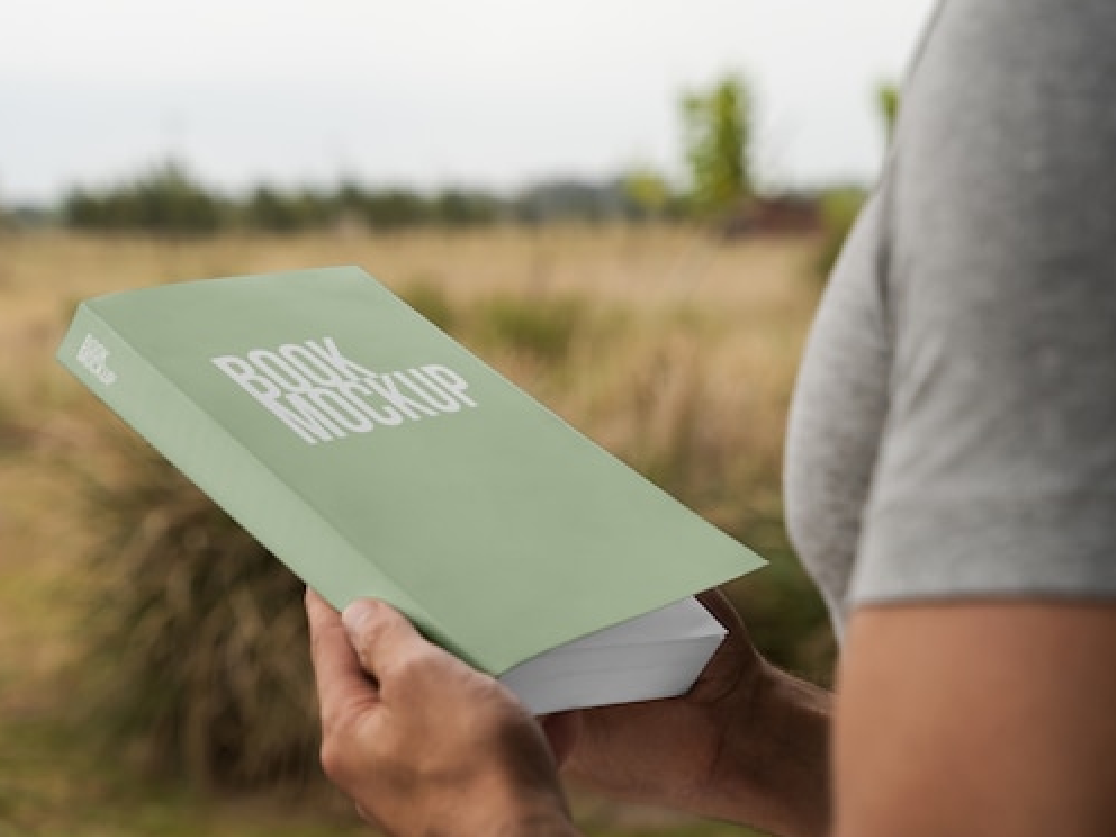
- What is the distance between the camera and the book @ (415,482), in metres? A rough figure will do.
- It's about 0.82 metres away.
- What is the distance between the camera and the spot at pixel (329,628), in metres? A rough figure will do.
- It's about 0.81 metres away.
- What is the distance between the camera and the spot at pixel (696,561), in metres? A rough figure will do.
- It's about 0.82 metres away.
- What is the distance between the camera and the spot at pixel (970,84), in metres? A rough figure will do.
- It's about 0.65 metres away.
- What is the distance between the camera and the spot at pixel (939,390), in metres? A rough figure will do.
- It's about 0.65 metres away.
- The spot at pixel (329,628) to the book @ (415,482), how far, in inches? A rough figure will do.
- I get 2 inches.
